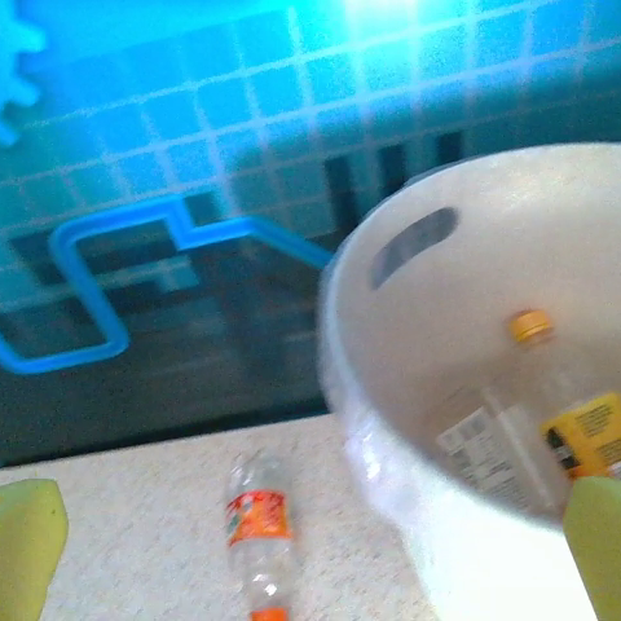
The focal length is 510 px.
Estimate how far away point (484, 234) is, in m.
0.364
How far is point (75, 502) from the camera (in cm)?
55.7
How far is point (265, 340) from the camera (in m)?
0.506
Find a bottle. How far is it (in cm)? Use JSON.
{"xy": [259, 529], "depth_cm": 44.0}
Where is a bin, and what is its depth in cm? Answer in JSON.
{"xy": [595, 233], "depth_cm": 35.1}
